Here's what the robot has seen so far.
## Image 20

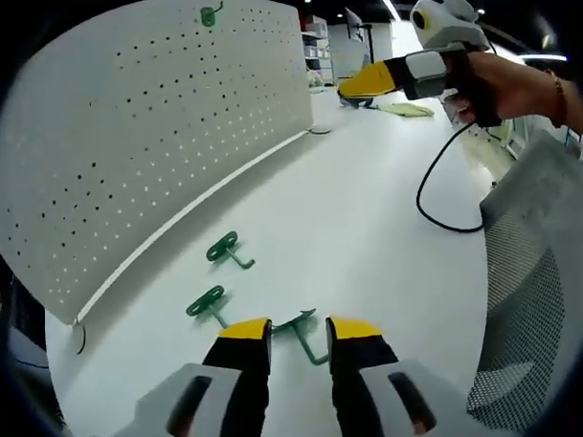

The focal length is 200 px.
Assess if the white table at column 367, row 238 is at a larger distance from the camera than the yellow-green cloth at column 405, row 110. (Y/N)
N.
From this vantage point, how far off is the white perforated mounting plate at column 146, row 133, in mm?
~207 mm.
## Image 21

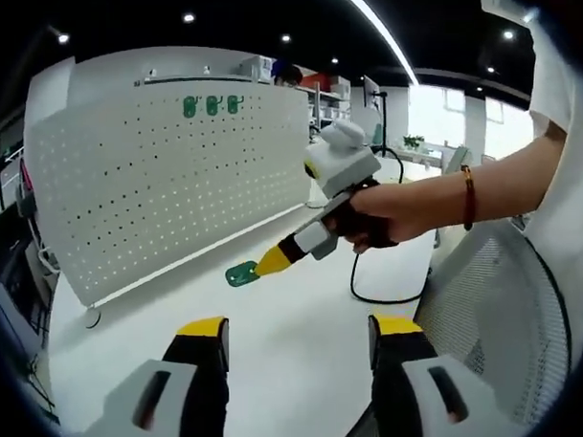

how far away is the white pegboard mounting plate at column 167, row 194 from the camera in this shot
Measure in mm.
~336 mm.
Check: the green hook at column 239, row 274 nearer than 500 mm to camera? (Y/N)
Y.
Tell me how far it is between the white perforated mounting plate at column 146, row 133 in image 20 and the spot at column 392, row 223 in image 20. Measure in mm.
~342 mm.
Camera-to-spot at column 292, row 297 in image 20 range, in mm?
~173 mm.
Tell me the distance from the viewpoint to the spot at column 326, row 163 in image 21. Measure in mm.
~197 mm.
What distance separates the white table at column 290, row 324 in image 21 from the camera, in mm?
~257 mm.
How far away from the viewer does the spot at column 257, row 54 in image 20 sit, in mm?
~296 mm.
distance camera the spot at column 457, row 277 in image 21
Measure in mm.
~227 mm.
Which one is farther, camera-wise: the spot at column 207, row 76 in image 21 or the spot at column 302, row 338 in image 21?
The spot at column 207, row 76 in image 21.
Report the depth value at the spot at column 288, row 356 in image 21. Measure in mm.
~209 mm.
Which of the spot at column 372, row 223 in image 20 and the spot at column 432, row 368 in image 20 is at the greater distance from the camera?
The spot at column 372, row 223 in image 20.
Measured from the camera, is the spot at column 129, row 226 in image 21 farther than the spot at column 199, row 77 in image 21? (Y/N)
N.
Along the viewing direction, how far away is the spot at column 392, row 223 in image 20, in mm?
~222 mm.
